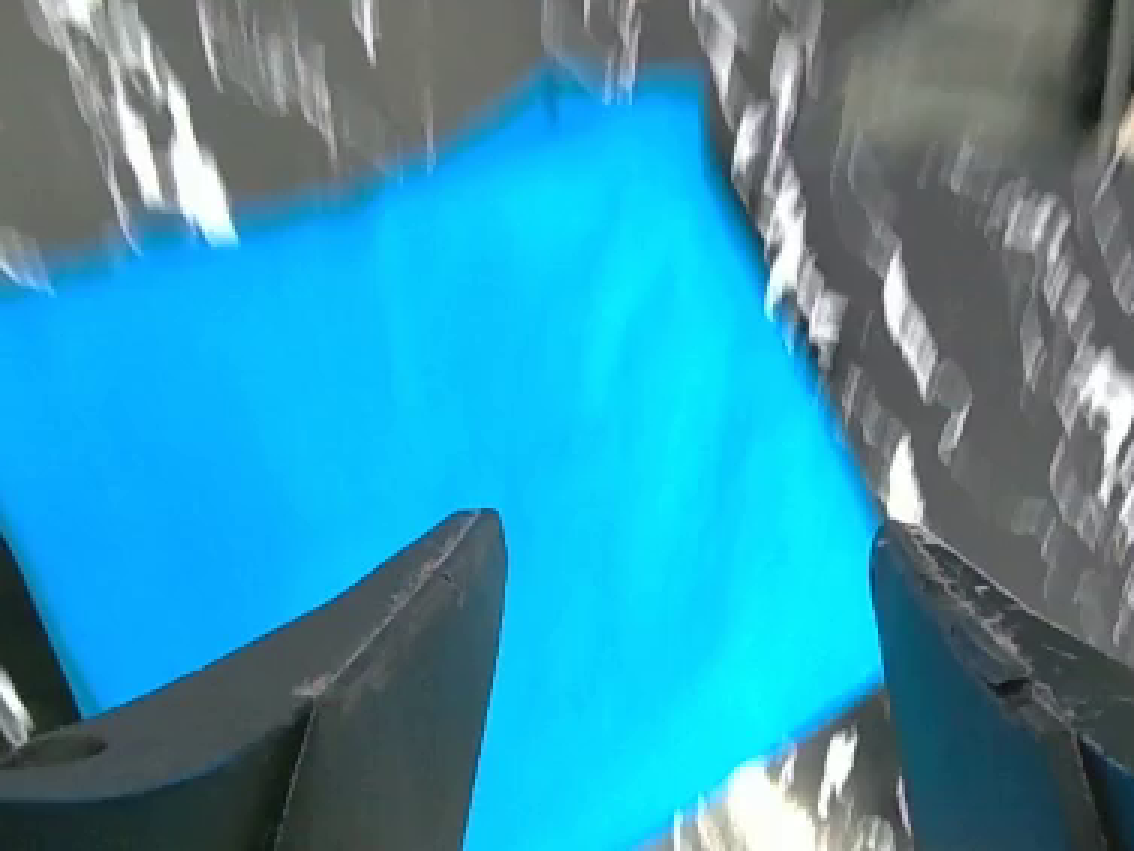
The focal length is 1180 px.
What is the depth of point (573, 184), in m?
0.36
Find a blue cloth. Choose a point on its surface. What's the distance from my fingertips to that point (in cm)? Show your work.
Where the fingertips would meet: at (687, 557), depth ≈ 14.9 cm
Blue cloth: at (206, 431), depth ≈ 28.6 cm
Ahead = object depth - fingertip depth = 28.6 - 14.9 = 13.7 cm
Right of the fingertips ≈ -12.0 cm
Down from the fingertips ≈ -1.3 cm
Total distance = √(ahead² + right² + down²) = √(13.7² + (-12.0)² + (-1.3)²) = 18.3 cm
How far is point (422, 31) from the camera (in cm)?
37.8
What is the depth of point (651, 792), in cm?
32.5
